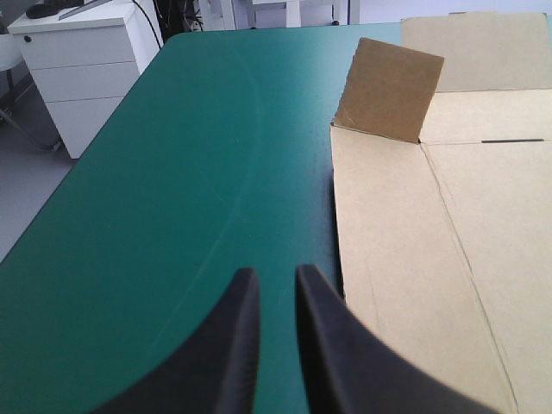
Say whether the arm needs to shift left or right to align with the cover at 391,90. Tell me briefly. -> Going by the photo, right.
Determine if the end effector, advanced 14 centimetres along its pointing direction, would still be short of the cover at 391,90. (Y/N) -> Y.
